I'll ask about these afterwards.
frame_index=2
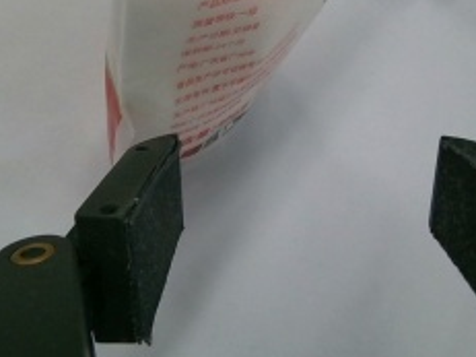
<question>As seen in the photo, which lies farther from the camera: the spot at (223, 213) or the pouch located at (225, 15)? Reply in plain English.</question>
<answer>The more distant is the spot at (223, 213).</answer>
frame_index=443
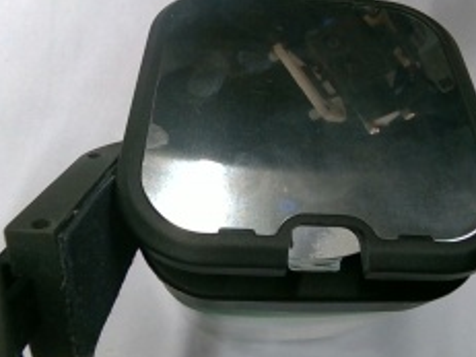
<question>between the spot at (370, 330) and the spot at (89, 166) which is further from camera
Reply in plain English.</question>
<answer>The spot at (370, 330) lies farther out.</answer>
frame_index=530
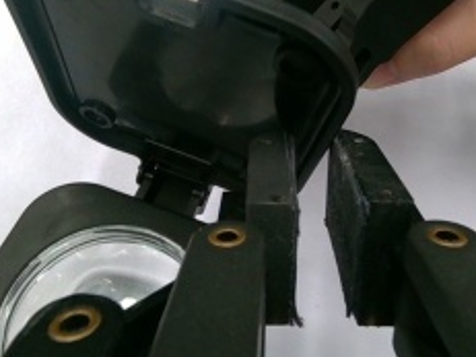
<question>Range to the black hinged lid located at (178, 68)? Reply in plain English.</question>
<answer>Looks like 9.1 cm.</answer>
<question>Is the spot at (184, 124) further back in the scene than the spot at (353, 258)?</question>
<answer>yes</answer>
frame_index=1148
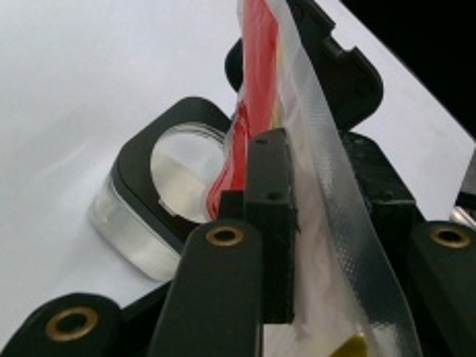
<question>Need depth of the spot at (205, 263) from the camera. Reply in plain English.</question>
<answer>Approximately 7.0 cm.</answer>
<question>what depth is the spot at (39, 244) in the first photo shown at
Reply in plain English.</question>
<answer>That's 7.4 cm.</answer>
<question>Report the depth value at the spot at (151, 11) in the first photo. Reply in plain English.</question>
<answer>9.1 cm or so.</answer>
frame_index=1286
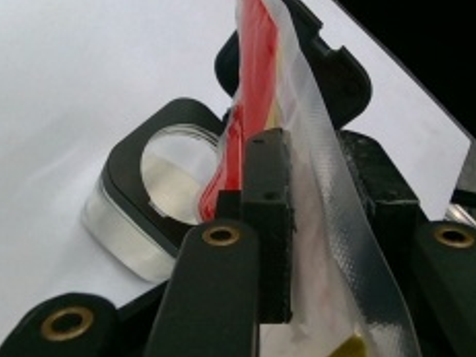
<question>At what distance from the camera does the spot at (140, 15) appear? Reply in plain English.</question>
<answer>It's roughly 35.9 cm from the lens.</answer>
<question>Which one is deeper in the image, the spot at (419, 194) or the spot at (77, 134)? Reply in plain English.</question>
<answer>The spot at (419, 194), I'd say.</answer>
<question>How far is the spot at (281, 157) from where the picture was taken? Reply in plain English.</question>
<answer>It's about 9.8 cm away.</answer>
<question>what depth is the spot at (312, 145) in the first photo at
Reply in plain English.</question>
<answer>20.8 cm, roughly.</answer>
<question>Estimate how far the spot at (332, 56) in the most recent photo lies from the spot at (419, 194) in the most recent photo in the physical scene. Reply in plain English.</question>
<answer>Looks like 27.0 cm.</answer>
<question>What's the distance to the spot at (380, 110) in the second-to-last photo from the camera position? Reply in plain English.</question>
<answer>It's about 44.4 cm away.</answer>
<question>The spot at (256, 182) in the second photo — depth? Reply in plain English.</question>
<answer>The spot at (256, 182) in the second photo sits about 8.2 cm away.</answer>
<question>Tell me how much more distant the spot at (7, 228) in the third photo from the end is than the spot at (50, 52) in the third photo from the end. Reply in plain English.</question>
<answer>Just about 11.8 cm.</answer>
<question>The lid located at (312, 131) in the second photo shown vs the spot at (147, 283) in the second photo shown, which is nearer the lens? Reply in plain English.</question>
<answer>Pretty sure it's the lid located at (312, 131) in the second photo shown.</answer>
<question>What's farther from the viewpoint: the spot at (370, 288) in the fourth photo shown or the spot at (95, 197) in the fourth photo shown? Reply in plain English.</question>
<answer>The spot at (95, 197) in the fourth photo shown is the farther one.</answer>
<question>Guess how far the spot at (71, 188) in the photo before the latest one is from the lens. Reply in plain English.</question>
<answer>The spot at (71, 188) in the photo before the latest one sits about 28.5 cm away.</answer>
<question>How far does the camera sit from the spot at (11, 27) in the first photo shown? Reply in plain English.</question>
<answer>19.4 cm.</answer>
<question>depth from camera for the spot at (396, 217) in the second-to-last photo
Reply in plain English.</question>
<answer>Close to 8.5 cm.</answer>
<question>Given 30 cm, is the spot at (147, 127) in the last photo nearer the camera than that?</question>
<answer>yes</answer>
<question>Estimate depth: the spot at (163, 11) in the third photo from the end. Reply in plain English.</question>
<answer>Depth: 8.0 cm.</answer>
